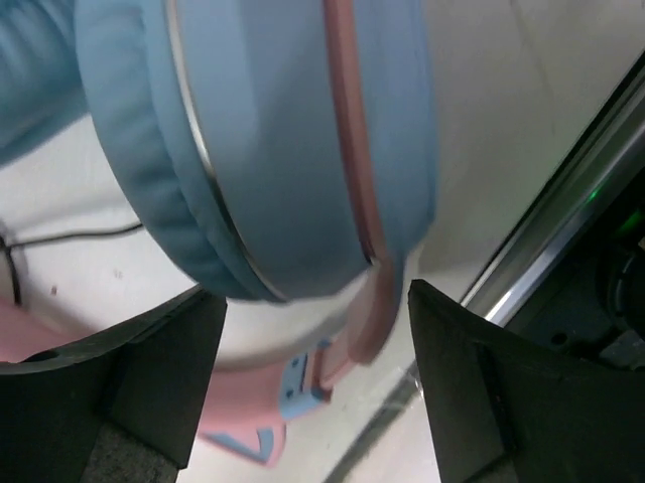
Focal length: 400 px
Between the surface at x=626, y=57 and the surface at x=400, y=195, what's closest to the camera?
The closer one is the surface at x=400, y=195.

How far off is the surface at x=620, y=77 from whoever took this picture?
I'd estimate 0.117 m.

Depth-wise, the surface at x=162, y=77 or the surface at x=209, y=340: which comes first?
The surface at x=162, y=77, by the look of it.

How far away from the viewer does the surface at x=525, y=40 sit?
It's 0.114 m away.

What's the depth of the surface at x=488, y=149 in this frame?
Estimated at 0.131 m.

